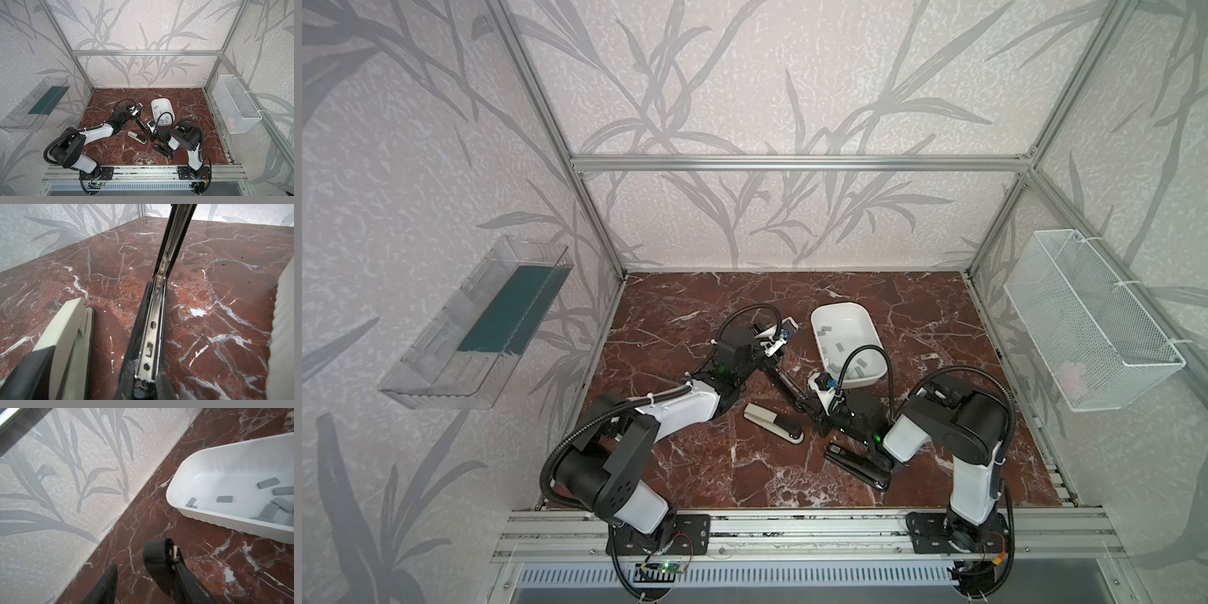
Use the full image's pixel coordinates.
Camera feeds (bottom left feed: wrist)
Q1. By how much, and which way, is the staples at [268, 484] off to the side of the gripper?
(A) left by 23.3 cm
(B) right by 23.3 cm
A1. (B) right by 23.3 cm

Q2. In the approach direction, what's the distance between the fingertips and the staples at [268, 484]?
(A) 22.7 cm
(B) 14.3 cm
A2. (B) 14.3 cm

